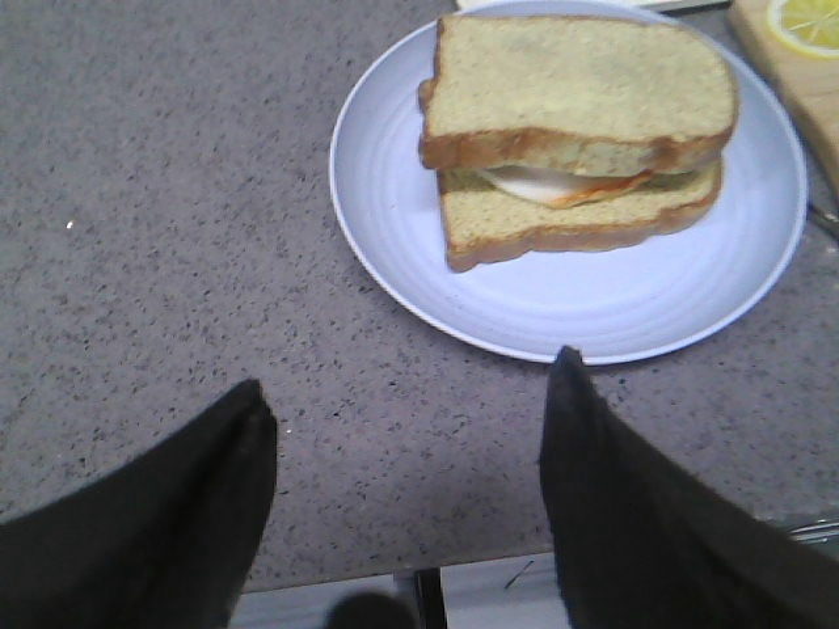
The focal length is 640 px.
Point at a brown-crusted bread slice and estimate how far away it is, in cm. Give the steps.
Position in the image: (604, 97)
Edge pixels: (421, 88), (737, 101)
Apparent size = √((737 - 421)² + (101 - 88)²) = 316 px
Actual size ≈ 15.5 cm
Depth = focal length × actual size / apparent size = 640 × 15.5 / 316 = 31.4 cm
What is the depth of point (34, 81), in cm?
40.8
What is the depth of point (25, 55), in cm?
42.2
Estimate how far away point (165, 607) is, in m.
0.077
